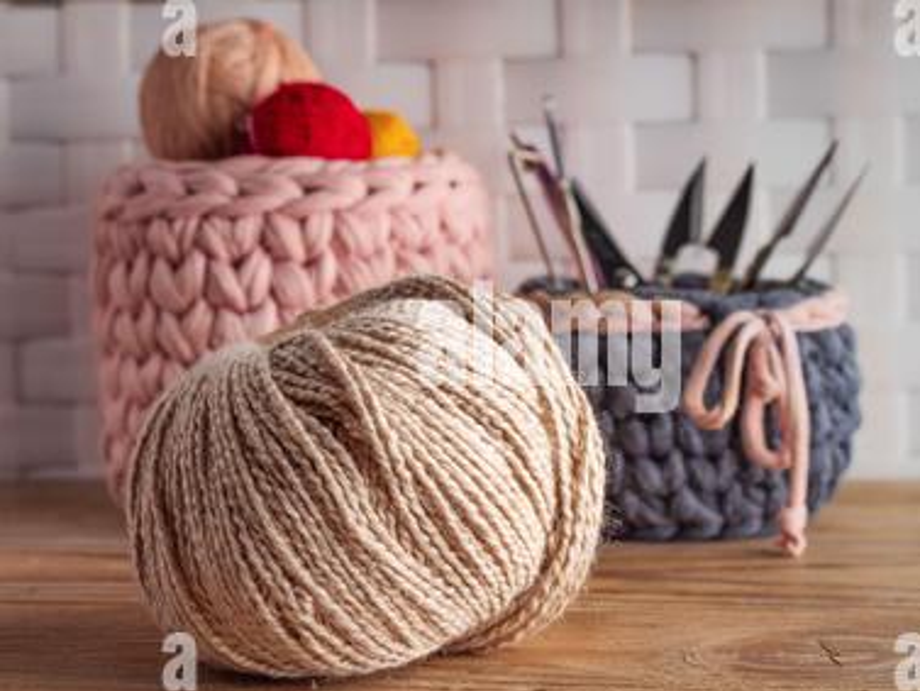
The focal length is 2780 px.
Measured along its longest side, the peach yarn ball seen at column 215, row 89 is about 2 inches.
The distance of the large beige yarn ball seen at column 369, row 489 from the gray knitted basket seen at column 716, row 460 is about 7 inches.
Of the two, the large beige yarn ball seen at column 369, row 489 and the peach yarn ball seen at column 215, row 89, the one nearest the camera is the large beige yarn ball.
Based on the photo, the length of the pink knitted basket seen at column 259, row 257 is estimated at 5 inches.
